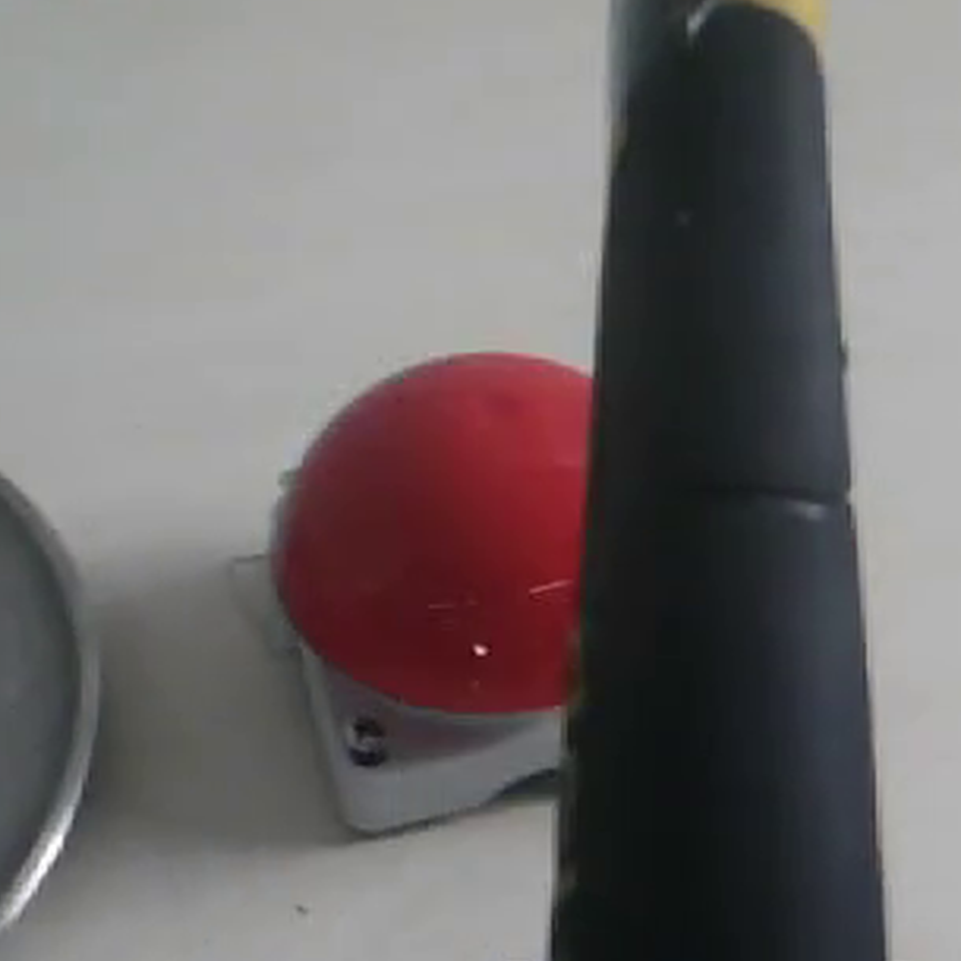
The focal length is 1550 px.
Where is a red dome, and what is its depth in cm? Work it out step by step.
Position in the image: (439, 540)
Opposite edges: (417, 706), (440, 361)
Apparent size = √((440 − 417)² + (706 − 361)²) = 346 px
Real size ≈ 7.2 cm
Distance = focal length × real size ÷ apparent size = 1550 × 7.2 ÷ 346 = 32.3 cm
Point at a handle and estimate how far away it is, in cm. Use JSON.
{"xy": [716, 540], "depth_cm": 9.8}
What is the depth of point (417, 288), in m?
0.443
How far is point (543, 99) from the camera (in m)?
0.510
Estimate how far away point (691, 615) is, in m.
0.096
